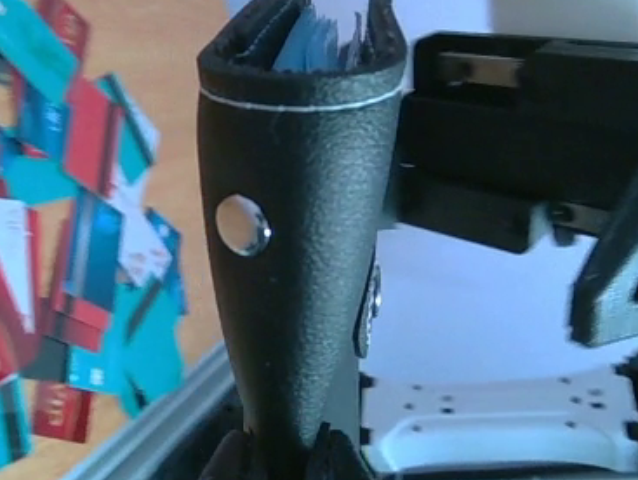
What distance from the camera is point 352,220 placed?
0.238 ft

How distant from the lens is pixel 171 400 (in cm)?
55.9

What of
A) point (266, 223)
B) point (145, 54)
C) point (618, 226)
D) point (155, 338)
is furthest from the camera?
point (145, 54)

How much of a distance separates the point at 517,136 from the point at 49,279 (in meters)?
0.341

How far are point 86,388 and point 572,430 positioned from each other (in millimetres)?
336

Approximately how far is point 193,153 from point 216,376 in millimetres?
213

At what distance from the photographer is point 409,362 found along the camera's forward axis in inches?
35.06

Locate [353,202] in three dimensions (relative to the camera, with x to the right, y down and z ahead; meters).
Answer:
(0.004, -0.004, 0.072)

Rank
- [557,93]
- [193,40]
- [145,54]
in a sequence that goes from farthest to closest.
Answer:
[193,40], [145,54], [557,93]

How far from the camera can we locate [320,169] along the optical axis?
0.068 metres

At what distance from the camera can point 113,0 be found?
0.567 meters

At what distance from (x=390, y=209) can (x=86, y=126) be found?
13.34 inches

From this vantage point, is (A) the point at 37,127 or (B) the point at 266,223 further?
(A) the point at 37,127

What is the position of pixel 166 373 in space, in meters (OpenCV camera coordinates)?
(-0.126, 0.109, 0.555)

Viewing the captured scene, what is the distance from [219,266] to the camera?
76mm

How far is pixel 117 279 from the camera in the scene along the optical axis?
514mm

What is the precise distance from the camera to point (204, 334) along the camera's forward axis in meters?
0.623

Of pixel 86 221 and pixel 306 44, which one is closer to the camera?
pixel 306 44

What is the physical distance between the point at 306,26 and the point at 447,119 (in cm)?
15.4

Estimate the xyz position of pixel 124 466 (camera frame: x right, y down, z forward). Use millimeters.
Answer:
(-143, 166, 494)

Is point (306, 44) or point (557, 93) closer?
point (306, 44)

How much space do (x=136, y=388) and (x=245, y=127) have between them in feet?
1.596

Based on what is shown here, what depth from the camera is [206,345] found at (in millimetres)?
623
